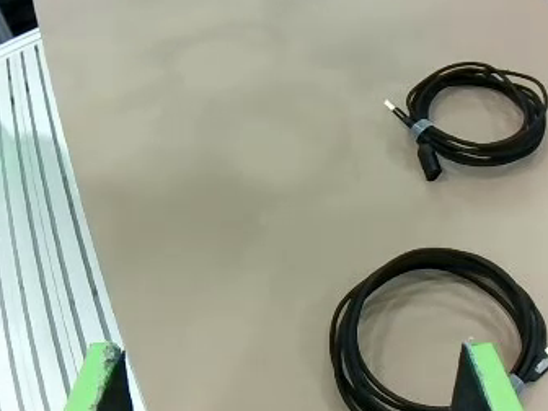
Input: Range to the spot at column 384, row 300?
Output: That's 44.6 centimetres.
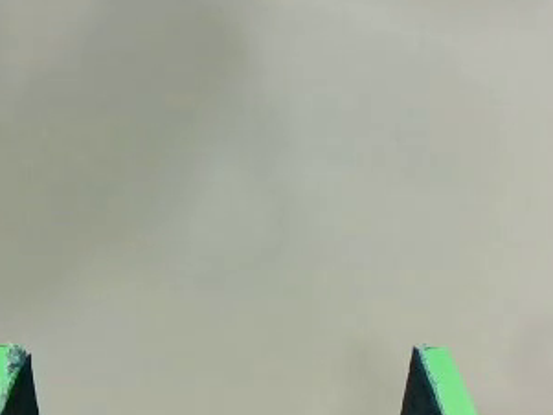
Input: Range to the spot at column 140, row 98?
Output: That's 40.2 centimetres.
